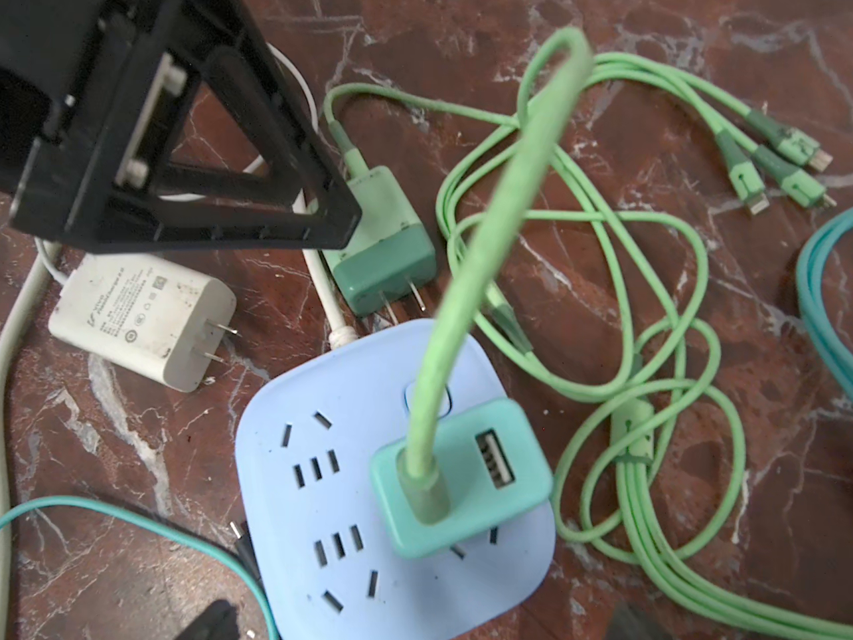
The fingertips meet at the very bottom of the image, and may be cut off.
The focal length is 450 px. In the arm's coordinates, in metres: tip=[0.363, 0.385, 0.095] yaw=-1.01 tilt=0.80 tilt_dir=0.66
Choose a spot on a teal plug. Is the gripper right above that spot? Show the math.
Teal plug: pixel (458, 480)
Where the gripper would land: (428, 587)
Error right in the image ≈ 0.010 m
Error up in the image ≈ 0.027 m
Image right, in the arm's axes = (cos(yaw), sin(yaw)) = (cos(-1.01), sin(-1.01)) = (0.532, -0.847)
Image up, in the arm's axes = (-sin(yaw), cos(yaw)) = (0.847, 0.532)
Move = error right · image right + error up · image up = 0.010 · (0.532, -0.847) + 0.027 · (0.847, 0.532) = (0.028, 0.006) m
Goal = tip + move = (0.363, 0.385) + (0.028, 0.006) = (0.391, 0.391) m
Length of the move = √(0.028² + 0.006²) = 0.029 m
Lined up (within 0.02 m)? 0.029 ≥ 0.02, so no
